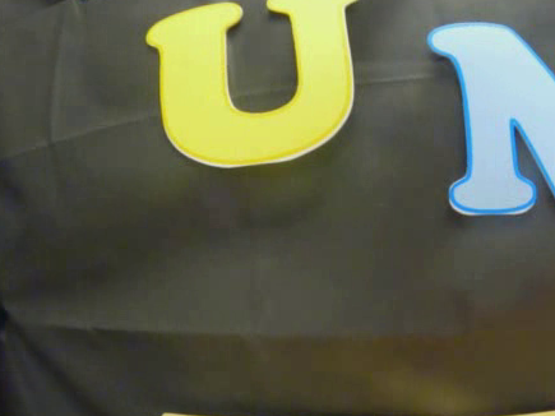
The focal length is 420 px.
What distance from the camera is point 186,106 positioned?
704 mm

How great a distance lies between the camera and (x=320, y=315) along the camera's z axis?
0.632 metres

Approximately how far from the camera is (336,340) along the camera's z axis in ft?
2.048

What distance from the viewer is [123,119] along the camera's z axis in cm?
75.4

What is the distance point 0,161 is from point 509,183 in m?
1.062

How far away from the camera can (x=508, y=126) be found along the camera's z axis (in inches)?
21.94

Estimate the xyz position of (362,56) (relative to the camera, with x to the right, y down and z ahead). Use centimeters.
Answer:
(13.8, -29.7, 64.0)

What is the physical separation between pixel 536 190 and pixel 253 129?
0.467m

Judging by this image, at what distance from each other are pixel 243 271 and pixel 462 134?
441 mm

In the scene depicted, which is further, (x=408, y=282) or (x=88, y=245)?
(x=88, y=245)

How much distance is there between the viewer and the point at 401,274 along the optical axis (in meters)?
0.606

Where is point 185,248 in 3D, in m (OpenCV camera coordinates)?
(-0.161, 0.076, 0.698)

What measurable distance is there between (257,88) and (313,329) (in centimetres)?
47.7

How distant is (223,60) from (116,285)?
0.516 meters

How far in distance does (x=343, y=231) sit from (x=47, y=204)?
2.034 feet

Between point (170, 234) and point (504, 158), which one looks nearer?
point (504, 158)

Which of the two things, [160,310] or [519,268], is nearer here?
[519,268]

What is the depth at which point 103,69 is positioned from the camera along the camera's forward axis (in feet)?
2.553

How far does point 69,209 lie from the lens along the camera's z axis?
0.769 meters

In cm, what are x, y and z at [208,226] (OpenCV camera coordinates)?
(-11.7, 3.4, 68.9)

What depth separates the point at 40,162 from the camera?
0.797 m
